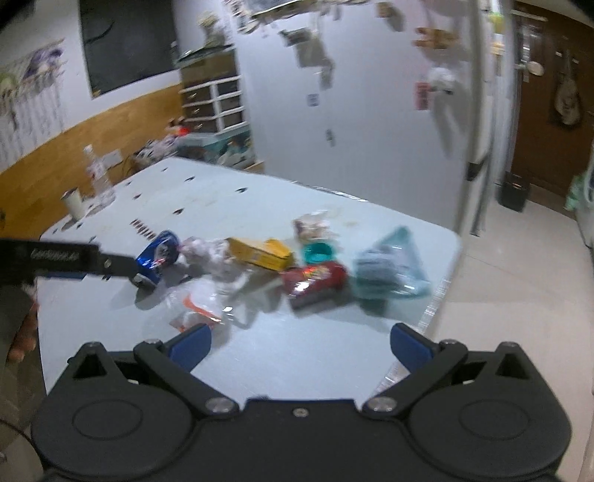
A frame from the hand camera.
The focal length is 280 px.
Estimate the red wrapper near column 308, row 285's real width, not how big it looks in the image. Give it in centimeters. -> 5.1 cm
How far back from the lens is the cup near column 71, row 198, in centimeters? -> 69.5 cm
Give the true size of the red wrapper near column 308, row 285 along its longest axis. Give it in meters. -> 0.085 m
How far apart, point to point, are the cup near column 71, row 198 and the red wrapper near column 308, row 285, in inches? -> 36.1 in
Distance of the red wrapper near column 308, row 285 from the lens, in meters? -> 0.360 m
